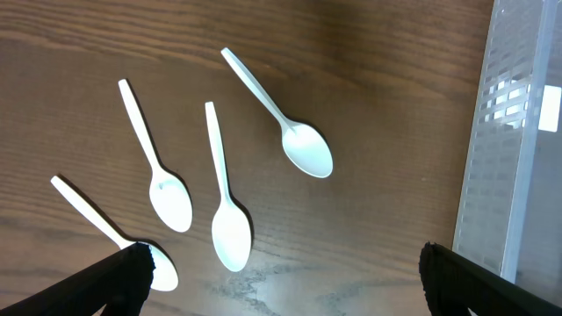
### Relative to the gripper, where exactly is the spoon at (164, 273): left/right, above/below, ahead/behind? (in millimeters)
118 millimeters to the left, 155 millimeters down, 133 millimeters forward

